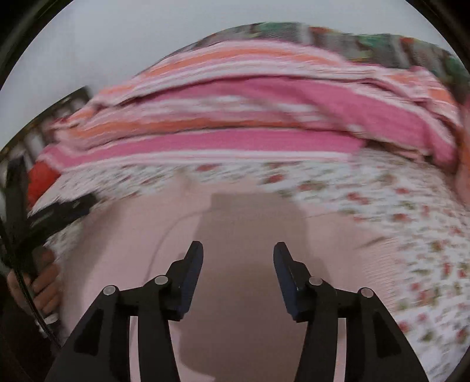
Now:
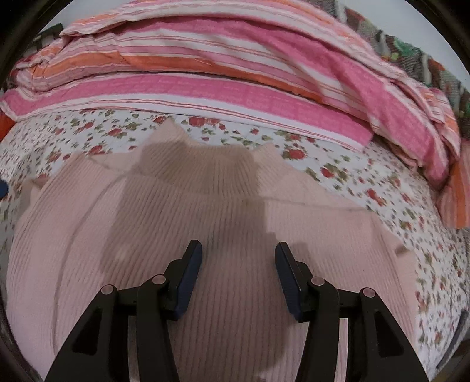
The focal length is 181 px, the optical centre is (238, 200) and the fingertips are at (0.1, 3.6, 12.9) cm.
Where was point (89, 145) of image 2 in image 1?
[130, 192]
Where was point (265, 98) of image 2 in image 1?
[250, 139]
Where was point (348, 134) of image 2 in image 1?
[331, 149]
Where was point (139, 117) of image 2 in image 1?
[164, 169]
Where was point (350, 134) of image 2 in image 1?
[334, 147]
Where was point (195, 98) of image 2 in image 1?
[201, 150]
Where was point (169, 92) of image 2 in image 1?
[183, 148]
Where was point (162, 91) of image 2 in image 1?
[178, 148]
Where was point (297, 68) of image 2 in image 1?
[270, 107]
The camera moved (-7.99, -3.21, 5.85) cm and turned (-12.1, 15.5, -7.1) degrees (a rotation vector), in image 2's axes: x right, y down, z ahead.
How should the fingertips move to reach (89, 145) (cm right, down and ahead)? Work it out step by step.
Match in image 1: (130, 192)
Lens distortion: too large to triangulate
Depth ≈ 16.6 cm
Right of the camera ≈ -19.2 cm
Down from the camera ≈ -7.0 cm
Offset = (right, down, depth) - fingertips = (-19.2, -7.0, 16.6) - (0.1, 3.6, 12.9) = (-19.3, -10.6, 3.7) cm
Between the fingers? no
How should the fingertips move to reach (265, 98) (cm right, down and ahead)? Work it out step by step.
Match in image 1: (250, 139)
Lens distortion: significant, but it mostly cancels in the depth
Corrected for the turn = (250, 139) rotated by (12.1, -15.5, 7.1) degrees = (210, 90)
Shift in x = 210 - 265 = -55 px
Pixels from centre = 210 - 238 = -28 px
Depth = (focal length * move right - pixels from centre * move ahead) / shift = (181 * (-7.99) - (-28) * 5.85) / (-55) = (-1446.19 - (-163.8)) / (-55) = -1282.39 / (-55) = 23.3 cm
Right of the camera ≈ 4.0 cm
Down from the camera ≈ -14.9 cm
Offset = (right, down, depth) - fingertips = (4.0, -14.9, 23.3) - (0.1, 3.6, 12.9) = (3.9, -18.5, 10.4) cm
Between the fingers? no
